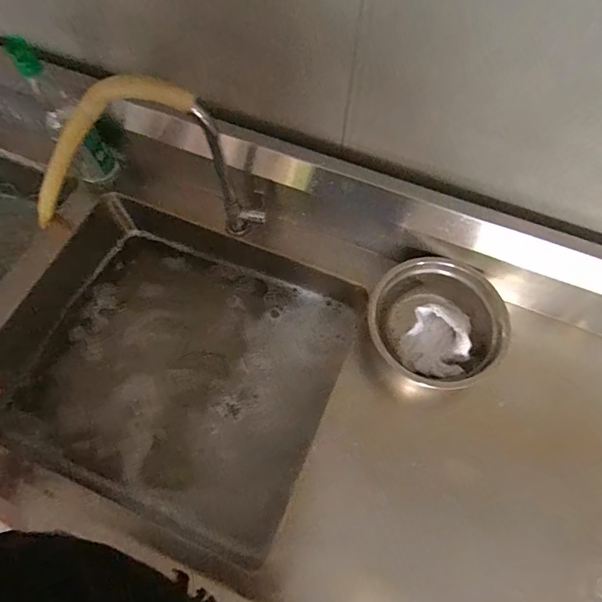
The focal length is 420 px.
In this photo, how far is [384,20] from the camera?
1.500 feet

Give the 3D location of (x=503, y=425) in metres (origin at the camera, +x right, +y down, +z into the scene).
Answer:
(0.297, 0.182, 0.620)

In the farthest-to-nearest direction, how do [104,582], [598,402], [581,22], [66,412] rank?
[66,412] → [598,402] → [104,582] → [581,22]

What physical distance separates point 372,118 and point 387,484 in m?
0.498

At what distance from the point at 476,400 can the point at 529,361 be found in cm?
10.2

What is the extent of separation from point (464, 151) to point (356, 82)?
0.551ft

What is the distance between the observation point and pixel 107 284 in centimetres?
81.5

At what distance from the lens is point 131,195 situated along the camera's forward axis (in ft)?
2.463

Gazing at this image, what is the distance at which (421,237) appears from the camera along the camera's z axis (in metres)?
0.626

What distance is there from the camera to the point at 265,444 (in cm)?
68.9

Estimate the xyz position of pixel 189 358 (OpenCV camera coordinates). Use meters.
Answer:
(-0.199, 0.102, 0.754)

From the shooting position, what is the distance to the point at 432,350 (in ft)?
1.989

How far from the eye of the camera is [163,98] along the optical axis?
1.559 feet

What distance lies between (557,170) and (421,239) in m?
0.188

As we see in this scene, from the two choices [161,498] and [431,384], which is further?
[161,498]

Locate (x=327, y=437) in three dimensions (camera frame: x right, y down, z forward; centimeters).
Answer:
(3.7, 19.1, 59.3)

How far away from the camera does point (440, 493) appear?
584 millimetres

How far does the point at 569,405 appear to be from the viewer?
62.7cm

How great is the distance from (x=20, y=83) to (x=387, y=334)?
78.4 cm

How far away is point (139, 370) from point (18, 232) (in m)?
0.373

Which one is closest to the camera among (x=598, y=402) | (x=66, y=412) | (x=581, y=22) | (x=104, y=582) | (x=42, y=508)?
(x=581, y=22)

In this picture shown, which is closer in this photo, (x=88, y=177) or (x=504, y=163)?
(x=504, y=163)

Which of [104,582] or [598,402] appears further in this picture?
[598,402]
